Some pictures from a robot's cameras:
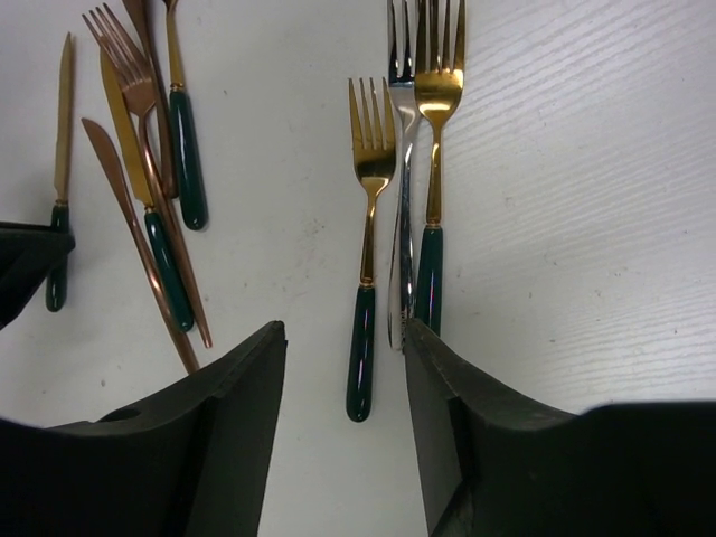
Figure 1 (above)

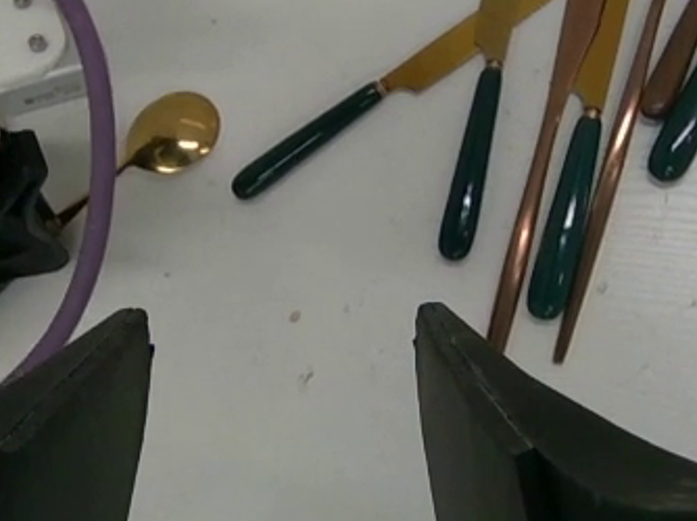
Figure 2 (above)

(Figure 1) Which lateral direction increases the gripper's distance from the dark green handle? right
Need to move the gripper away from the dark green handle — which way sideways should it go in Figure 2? left
